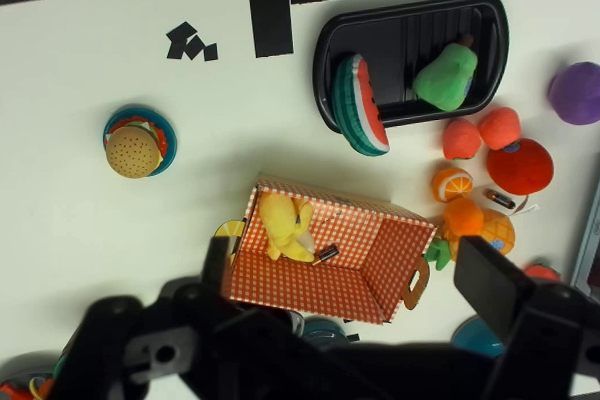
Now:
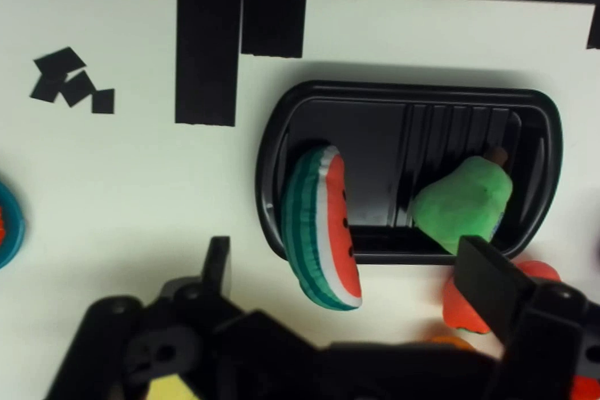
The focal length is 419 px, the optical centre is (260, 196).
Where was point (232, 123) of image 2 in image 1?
[291, 51]
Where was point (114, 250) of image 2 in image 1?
[229, 147]
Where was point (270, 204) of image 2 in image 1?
[324, 98]
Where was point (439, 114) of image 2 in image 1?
[424, 20]
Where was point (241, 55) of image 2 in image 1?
[291, 5]
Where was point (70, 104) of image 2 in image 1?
[191, 58]
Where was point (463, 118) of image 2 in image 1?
[441, 20]
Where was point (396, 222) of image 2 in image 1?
[405, 98]
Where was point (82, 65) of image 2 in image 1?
[195, 31]
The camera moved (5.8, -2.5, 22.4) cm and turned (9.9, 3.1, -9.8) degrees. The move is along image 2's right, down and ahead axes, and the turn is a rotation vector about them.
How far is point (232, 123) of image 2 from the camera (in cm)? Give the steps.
Match in image 1: (291, 51)
Lens distortion: small
Corrected for the turn = (291, 51) rotated by (-9.9, -3.1, 9.8) degrees = (285, 133)
Parallax in x = 285 - 232 = 53 px
Pixels from centre = 285 - 260 = 25 px
Depth = (focal length * move right - pixels from centre * move ahead) / parallax = (419 * 5.8 - 25 * 22.4) / 53 = (2430.2 - 560) / 53 = 1870.2 / 53 = 35.3 cm
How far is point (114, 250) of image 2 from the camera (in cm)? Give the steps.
Match in image 1: (229, 147)
Lens distortion: small
Corrected for the turn = (229, 147) rotated by (-9.9, -3.1, 9.8) degrees = (209, 213)
Parallax in x = 209 - 114 = 95 px
Pixels from centre = 209 - 260 = -51 px
Depth = (focal length * move right - pixels from centre * move ahead) / parallax = (419 * 5.8 - (-51) * 22.4) / 95 = (2430.2 - (-1142.4)) / 95 = 3572.6 / 95 = 37.6 cm
